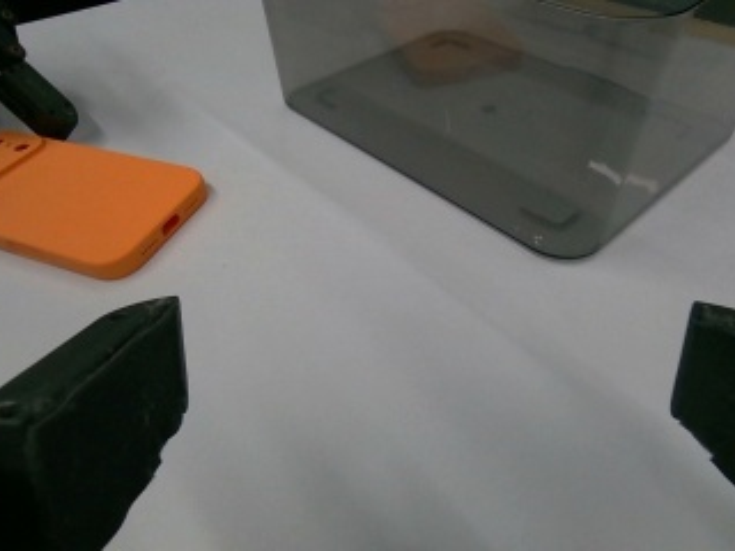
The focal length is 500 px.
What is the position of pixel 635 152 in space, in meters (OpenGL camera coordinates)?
(0.096, 0.044, -0.177)

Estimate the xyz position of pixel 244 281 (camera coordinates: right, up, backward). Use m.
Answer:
(-0.053, -0.003, -0.218)

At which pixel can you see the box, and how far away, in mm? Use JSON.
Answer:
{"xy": [534, 104], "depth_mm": 179}

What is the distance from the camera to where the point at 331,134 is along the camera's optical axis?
0.297 meters

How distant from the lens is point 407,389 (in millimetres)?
175

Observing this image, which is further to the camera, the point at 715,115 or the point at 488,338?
the point at 715,115

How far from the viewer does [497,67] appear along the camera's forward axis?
0.183m

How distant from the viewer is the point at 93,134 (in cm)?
32.3

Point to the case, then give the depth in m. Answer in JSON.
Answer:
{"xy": [65, 200], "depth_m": 0.250}

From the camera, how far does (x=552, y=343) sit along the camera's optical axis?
0.601 feet

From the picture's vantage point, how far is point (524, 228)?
214 millimetres

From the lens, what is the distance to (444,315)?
196 mm

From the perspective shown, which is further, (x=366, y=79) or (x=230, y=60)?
(x=230, y=60)

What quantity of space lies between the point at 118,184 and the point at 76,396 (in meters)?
0.224

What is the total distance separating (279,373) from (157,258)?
0.092m

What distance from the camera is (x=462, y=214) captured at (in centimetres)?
23.7

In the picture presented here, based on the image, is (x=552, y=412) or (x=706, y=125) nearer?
(x=552, y=412)

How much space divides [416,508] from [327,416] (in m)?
0.042

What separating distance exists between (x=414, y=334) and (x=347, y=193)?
0.095 metres
